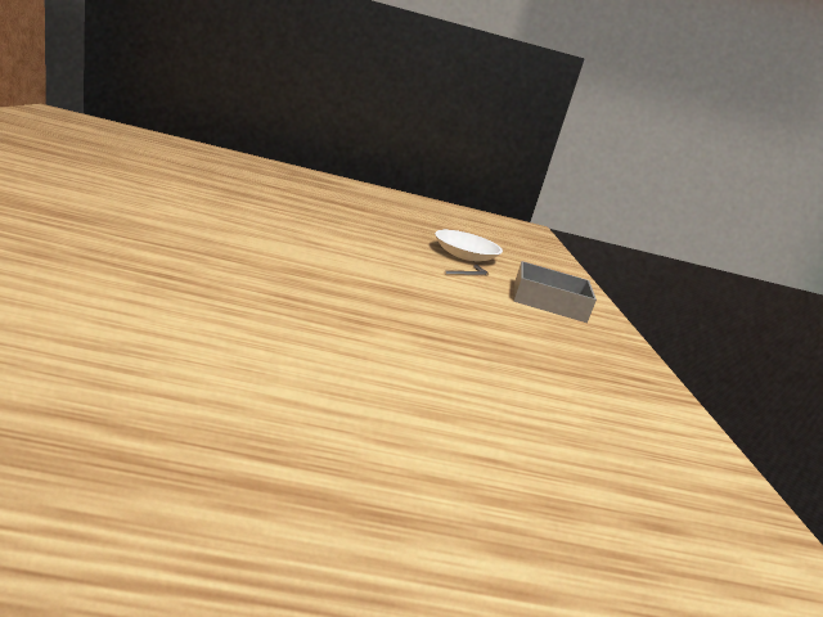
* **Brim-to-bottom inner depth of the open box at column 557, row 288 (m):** 0.023
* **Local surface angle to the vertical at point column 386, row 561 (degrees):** 90
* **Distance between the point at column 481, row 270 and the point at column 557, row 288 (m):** 0.098
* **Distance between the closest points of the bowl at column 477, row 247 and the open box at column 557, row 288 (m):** 0.038
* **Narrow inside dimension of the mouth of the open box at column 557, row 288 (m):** 0.059
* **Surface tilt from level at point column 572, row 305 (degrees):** 90
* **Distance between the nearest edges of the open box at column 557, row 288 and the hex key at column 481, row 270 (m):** 0.029
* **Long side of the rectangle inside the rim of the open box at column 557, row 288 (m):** 0.070
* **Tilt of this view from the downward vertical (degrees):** 68
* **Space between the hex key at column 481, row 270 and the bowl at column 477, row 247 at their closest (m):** 0.008
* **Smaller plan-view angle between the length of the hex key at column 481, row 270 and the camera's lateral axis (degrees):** 32
